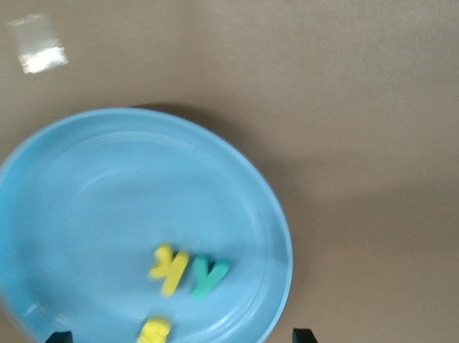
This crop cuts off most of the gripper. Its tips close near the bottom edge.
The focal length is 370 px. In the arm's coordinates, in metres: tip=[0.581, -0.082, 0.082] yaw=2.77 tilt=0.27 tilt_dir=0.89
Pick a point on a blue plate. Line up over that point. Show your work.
Blue plate: pixel (72, 213)
Going straight down, the gripper lands at: (203, 246)
Error right in the picture ≈ -0.086 m
Error up in the picture ≈ 0.023 m
Picture right, in the arm's axes = (cos(yaw), sin(yaw)) = (cos(2.77), sin(2.77)) = (-0.932, 0.363)
Picture up, in the arm's axes = (-sin(yaw), cos(yaw)) = (-0.363, -0.932)
Move = error right * picture right + error up * picture up = -0.086 * (-0.932, 0.363) + 0.023 * (-0.363, -0.932) = (0.072, -0.053) m
Target = tip + move = (0.581, -0.082) + (0.072, -0.053) = (0.653, -0.135) m
Length of the move = sqrt(0.072^2 + (-0.053)^2) = 0.089 m
Lined up before the move (within 0.02 m)? 0.089 >= 0.02, so no
